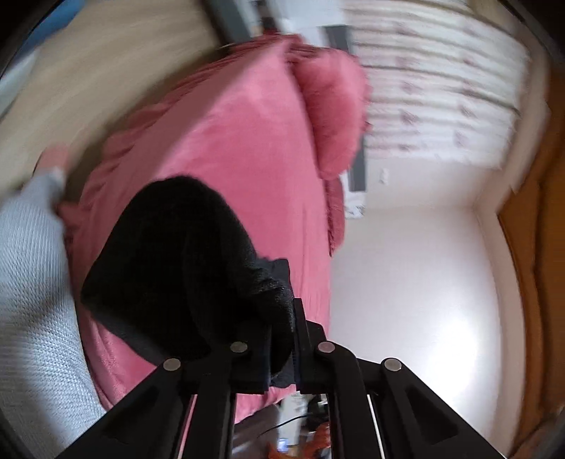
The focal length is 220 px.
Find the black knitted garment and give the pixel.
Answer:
(177, 261)

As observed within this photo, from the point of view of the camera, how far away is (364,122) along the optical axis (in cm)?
156.4

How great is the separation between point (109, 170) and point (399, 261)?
2881mm

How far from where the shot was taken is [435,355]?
1780 mm

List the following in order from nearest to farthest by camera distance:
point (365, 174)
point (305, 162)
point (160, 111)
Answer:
point (160, 111) < point (305, 162) < point (365, 174)

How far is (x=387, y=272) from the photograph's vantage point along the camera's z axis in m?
2.469

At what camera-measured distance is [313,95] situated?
2.856 ft

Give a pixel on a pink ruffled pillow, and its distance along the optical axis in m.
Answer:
(332, 113), 0.952 m

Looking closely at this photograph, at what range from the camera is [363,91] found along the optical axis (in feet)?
3.854

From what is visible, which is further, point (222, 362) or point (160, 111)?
point (160, 111)

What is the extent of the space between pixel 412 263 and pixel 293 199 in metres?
2.423

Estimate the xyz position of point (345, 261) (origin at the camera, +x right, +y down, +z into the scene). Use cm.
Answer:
(83.4, 20.9, 269.8)

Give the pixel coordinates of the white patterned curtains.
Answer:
(441, 88)

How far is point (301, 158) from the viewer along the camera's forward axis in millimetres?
838

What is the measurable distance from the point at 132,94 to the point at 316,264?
1.120 metres

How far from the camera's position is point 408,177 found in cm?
229.0

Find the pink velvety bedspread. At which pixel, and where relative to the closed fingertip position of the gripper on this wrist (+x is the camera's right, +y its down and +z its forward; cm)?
[240,148], offset (-7.5, -21.6, 24.8)

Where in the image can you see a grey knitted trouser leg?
(32, 300)

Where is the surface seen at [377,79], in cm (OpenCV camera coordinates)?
(80.4, -137.9, 128.3)

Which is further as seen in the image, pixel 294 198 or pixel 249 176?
pixel 294 198

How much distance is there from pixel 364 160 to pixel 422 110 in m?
0.885

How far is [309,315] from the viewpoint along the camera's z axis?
2.886 feet
